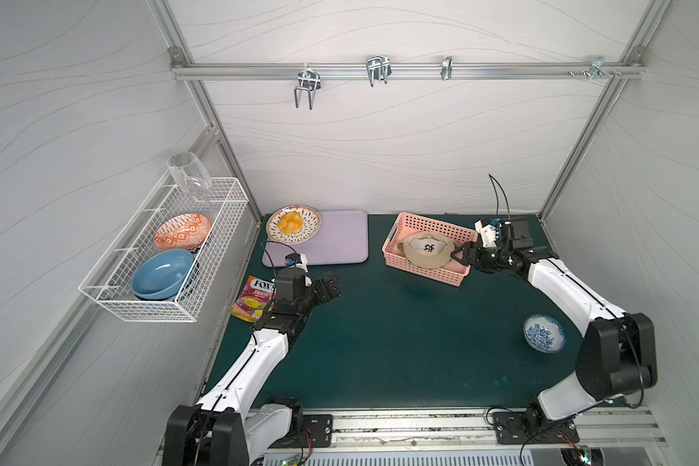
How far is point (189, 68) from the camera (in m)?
0.806
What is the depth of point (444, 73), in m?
0.794
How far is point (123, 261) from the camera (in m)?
0.597
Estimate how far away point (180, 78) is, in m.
0.796
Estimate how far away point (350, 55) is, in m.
0.801
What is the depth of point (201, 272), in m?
0.624
